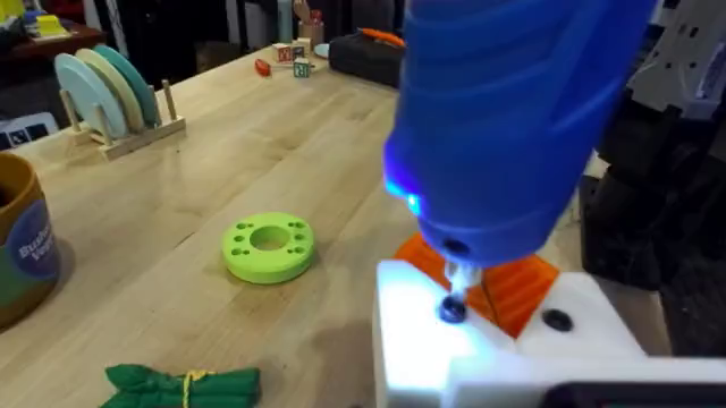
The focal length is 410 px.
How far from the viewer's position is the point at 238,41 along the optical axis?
3265 millimetres

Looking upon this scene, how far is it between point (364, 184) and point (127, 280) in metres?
0.282

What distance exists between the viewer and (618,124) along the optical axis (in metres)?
0.386

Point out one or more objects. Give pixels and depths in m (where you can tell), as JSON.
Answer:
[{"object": "table", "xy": [170, 181], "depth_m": 0.504}, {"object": "white holder", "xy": [477, 350]}, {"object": "bucket", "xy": [24, 255], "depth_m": 0.308}, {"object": "screw", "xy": [453, 308]}]

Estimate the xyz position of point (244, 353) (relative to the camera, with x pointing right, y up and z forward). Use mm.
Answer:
(-89, -112, 319)

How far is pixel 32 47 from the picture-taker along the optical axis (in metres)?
1.238

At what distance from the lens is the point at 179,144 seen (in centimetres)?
57.9

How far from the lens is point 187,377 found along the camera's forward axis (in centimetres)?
27.8

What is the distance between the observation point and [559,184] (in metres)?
0.084

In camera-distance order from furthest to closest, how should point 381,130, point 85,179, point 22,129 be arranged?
1. point 22,129
2. point 381,130
3. point 85,179

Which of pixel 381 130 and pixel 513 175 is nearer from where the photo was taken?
pixel 513 175

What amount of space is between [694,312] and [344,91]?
1.324m

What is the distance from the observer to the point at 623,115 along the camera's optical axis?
0.384m

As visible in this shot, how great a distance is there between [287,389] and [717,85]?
15.83 inches

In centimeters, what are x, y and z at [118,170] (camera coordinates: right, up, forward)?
(-30.1, 4.7, 51.5)

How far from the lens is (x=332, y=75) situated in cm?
86.3

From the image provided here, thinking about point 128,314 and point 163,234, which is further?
point 163,234

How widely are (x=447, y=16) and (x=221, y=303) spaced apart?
336mm
